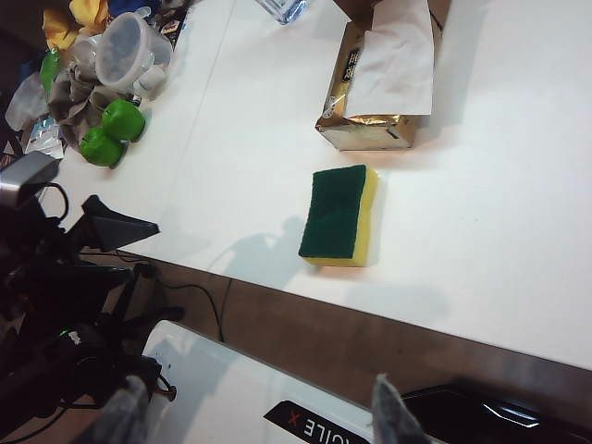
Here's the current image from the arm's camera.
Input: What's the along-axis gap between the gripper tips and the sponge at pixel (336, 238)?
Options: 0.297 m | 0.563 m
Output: 0.297 m
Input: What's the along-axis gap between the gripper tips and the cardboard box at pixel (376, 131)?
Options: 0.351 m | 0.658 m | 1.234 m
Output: 0.351 m
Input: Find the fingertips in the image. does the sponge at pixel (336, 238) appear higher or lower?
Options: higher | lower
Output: higher
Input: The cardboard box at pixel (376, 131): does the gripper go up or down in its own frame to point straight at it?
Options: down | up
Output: down
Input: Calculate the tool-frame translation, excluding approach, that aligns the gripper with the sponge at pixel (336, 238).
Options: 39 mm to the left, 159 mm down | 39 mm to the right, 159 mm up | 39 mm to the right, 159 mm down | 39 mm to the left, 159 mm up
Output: 39 mm to the right, 159 mm down
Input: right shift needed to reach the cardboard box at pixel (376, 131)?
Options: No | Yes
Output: Yes
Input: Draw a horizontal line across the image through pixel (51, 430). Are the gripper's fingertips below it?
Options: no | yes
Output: no
